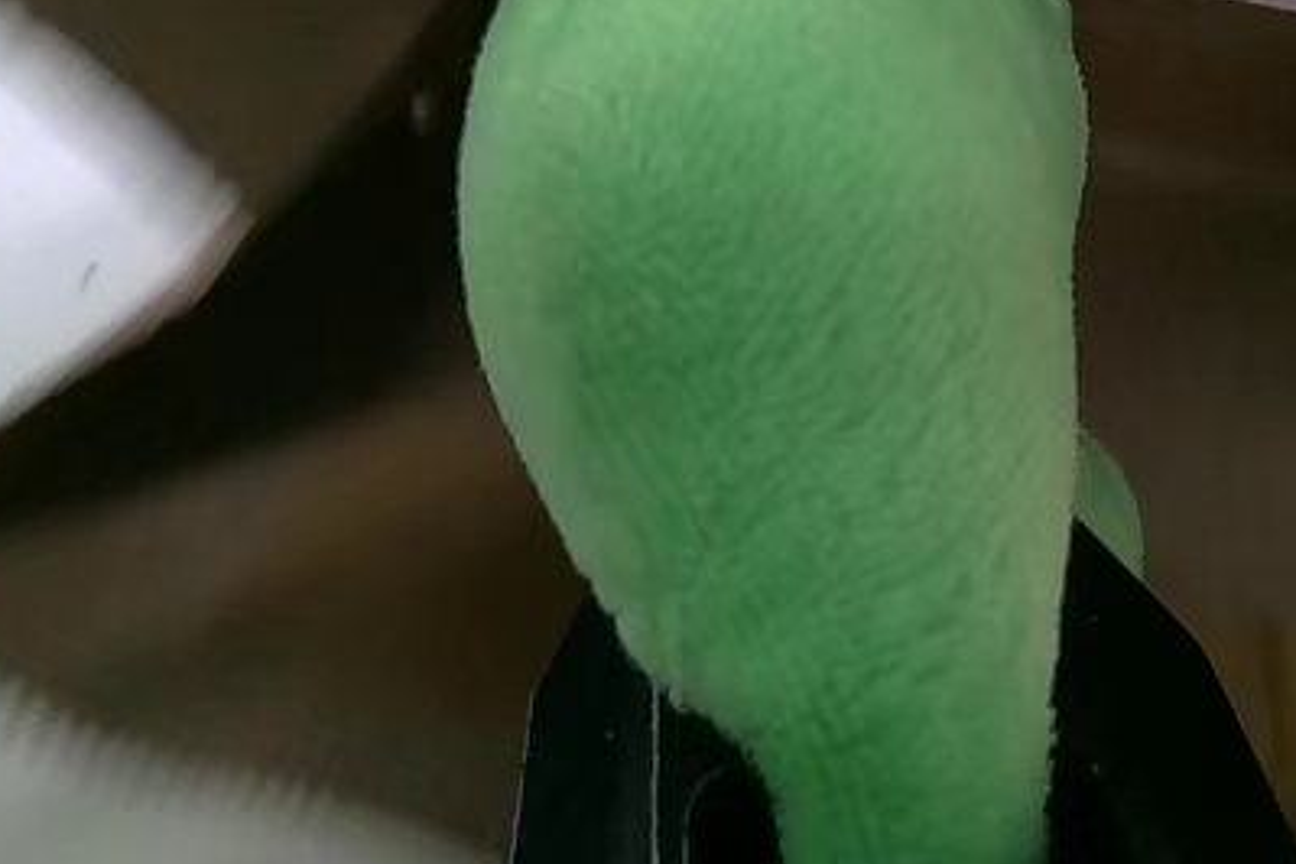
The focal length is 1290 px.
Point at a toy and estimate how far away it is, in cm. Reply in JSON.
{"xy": [781, 310], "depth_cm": 5.4}
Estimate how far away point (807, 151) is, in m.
0.053
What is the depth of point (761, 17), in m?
0.056
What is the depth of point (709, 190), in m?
0.053
